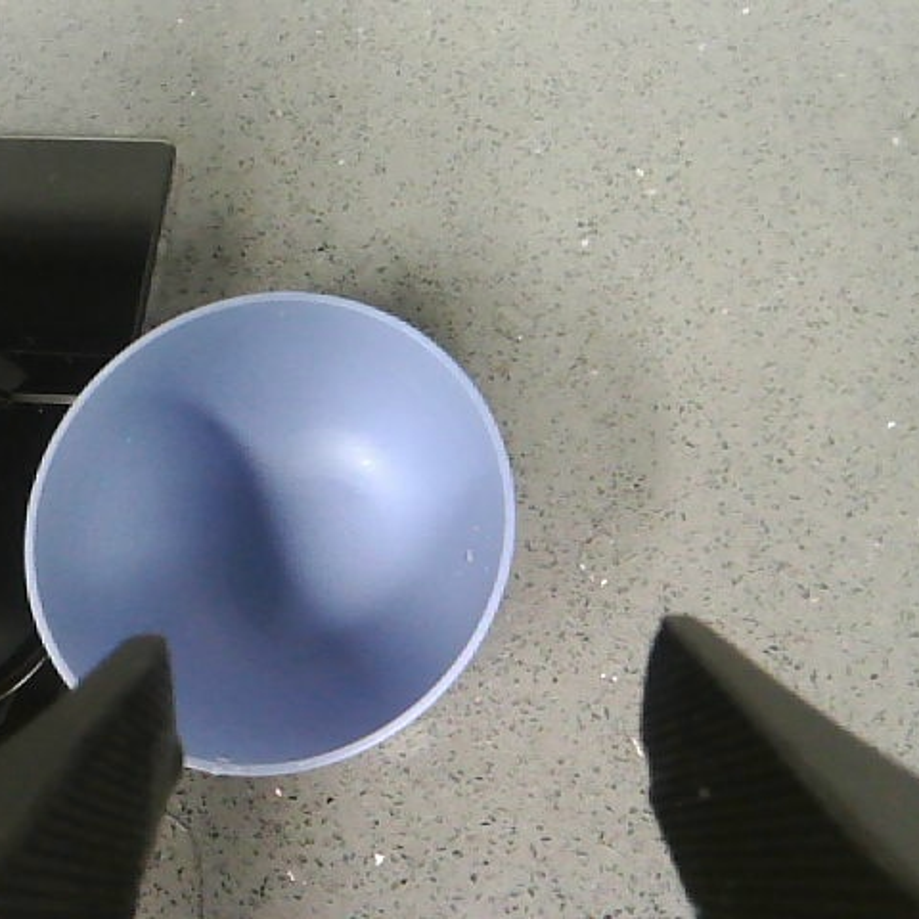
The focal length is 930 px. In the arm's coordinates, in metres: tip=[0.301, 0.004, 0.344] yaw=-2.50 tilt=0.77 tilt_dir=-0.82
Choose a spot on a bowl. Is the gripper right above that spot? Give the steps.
Bowl: pixel (270, 527)
Where the gripper would land: (486, 782)
Offset right in the image: about -0.073 m
Offset up in the image: about 0.089 m
Image right, in the arm's axes = (cos(yaw), sin(yaw)) = (cos(-2.50), sin(-2.50)) = (-0.801, -0.598)
Image up, in the arm's axes = (-sin(yaw), cos(yaw)) = (0.598, -0.801)
Move = offset right * image right + offset up * image up = -0.073 * (-0.801, -0.598) + 0.089 * (0.598, -0.801) = (0.112, -0.028) m
Goal = tip + move = (0.301, 0.004) + (0.112, -0.028) = (0.413, -0.024) m
Distance to move = sqrt(0.112^2 + (-0.028)^2) = 0.115 m
Lined up (within 0.02 m)? 0.115 >= 0.02, so no
